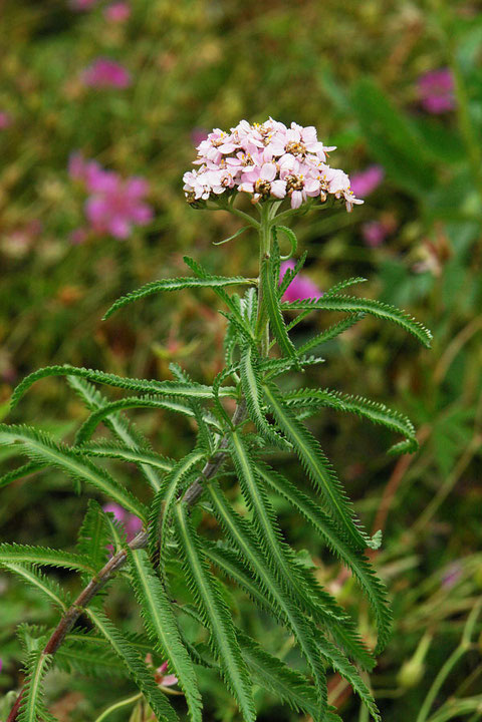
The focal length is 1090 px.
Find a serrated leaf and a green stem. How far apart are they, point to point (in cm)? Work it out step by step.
Serrated leaf: at (271, 589), depth ≈ 30.5 cm
Green stem: at (262, 257), depth ≈ 30.5 cm
Gap in the image plane ≈ 9.3 cm
Depth gap = 30.5 - 30.5 = 0.0 cm
Straight-line distance = √(gap in the image plane² + depth gap²) = √(9.3² + 0.0²) = 9.3 cm
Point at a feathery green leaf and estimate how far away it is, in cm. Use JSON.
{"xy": [119, 384], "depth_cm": 30.1}
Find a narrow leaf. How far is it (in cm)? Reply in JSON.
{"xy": [178, 287], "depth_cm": 30.6}
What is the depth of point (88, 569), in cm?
32.8
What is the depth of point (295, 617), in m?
0.307
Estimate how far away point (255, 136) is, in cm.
30.8
